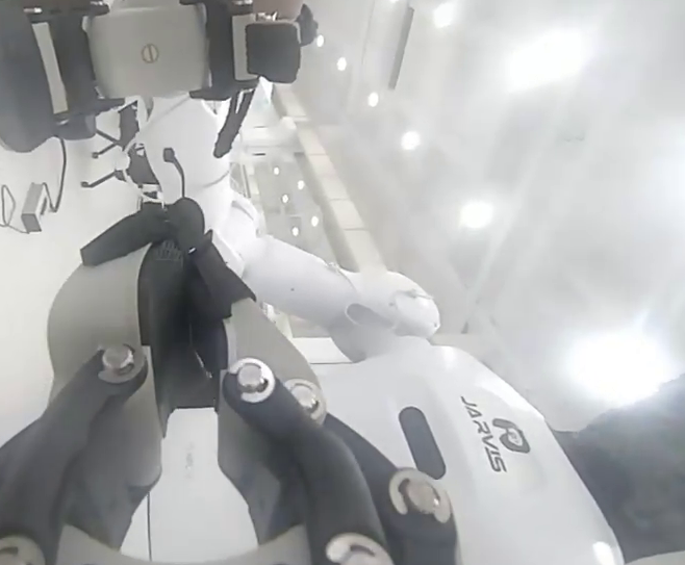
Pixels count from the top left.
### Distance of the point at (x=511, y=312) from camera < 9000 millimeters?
Yes

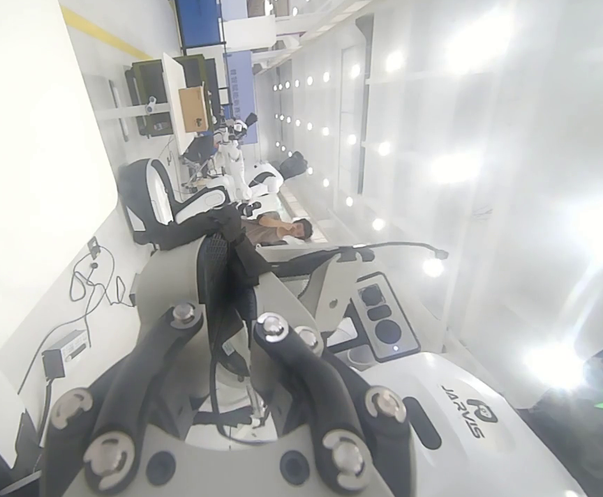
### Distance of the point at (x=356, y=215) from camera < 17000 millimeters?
Yes

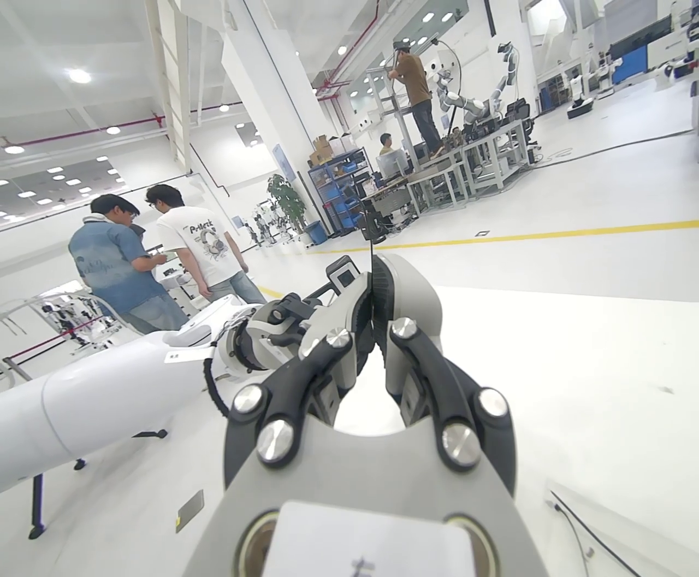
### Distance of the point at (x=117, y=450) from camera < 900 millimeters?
No

